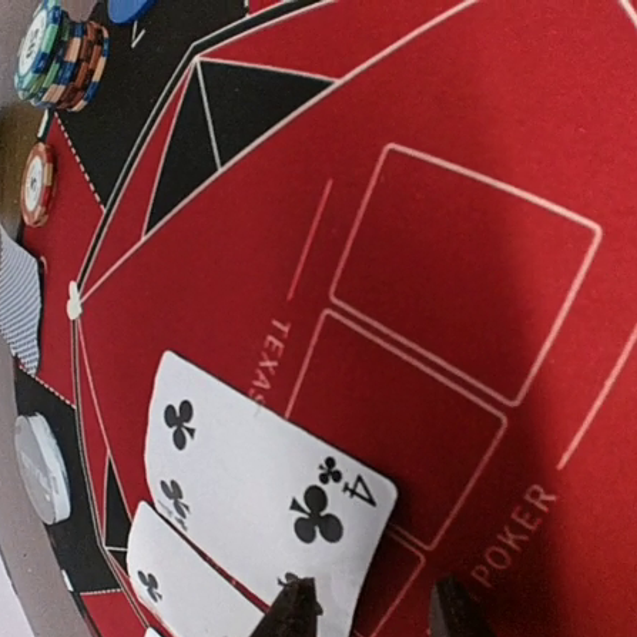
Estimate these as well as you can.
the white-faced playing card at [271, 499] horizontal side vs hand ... left
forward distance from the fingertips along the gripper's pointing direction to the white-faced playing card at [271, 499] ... 0.025 metres
